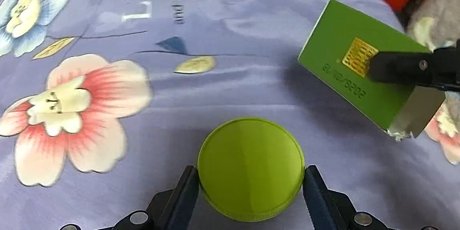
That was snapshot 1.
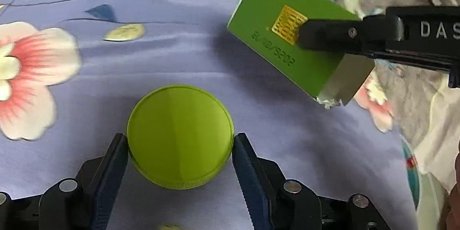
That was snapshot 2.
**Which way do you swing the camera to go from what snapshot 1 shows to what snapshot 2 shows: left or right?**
right

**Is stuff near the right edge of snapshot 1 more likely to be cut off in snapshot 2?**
no

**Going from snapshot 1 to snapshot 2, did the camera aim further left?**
no

